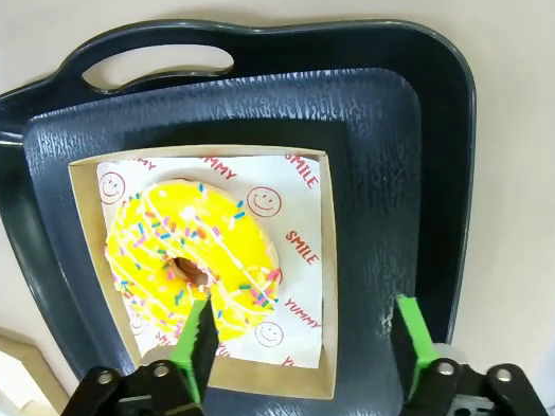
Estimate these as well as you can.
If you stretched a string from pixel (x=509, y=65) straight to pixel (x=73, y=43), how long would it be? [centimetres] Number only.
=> 22.8
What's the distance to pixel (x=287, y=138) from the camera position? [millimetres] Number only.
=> 182
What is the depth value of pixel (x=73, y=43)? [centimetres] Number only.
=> 18.6
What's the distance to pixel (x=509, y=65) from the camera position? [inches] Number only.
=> 5.7
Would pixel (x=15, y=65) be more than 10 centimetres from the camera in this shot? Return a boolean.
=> true
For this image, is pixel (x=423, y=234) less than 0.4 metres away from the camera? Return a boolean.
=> true
